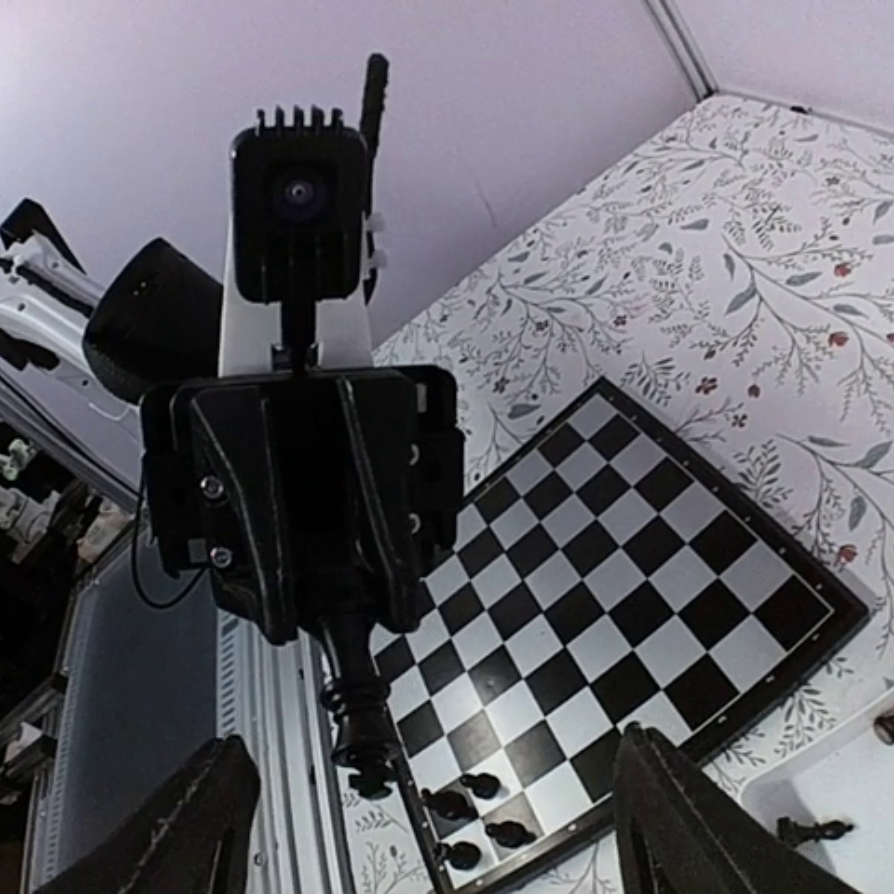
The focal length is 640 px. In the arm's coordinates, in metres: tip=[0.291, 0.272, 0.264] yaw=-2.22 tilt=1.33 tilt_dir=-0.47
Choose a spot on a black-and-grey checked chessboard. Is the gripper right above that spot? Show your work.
Black-and-grey checked chessboard: at (615, 587)
Spot straight below the gripper: (740, 865)
Gap right in the picture ≈ -0.029 m
Gap up in the picture ≈ 0.176 m
Picture right, in the arm's axes = (cos(yaw), sin(yaw)) = (cos(-2.22), sin(-2.22)) = (-0.605, -0.797)
Picture up, in the arm's axes = (-sin(yaw), cos(yaw)) = (0.797, -0.605)
Move = gap right × picture right + gap up × picture up = -0.029 × (-0.605, -0.797) + 0.176 × (0.797, -0.605) = (0.158, -0.083) m
Goal = tip + move = (0.291, 0.272) + (0.158, -0.083) = (0.449, 0.189) m
Length of the move = √(0.158² + (-0.083)²) = 0.178 m
Lined up (within 0.02 m)? 0.178 ≥ 0.02, so no
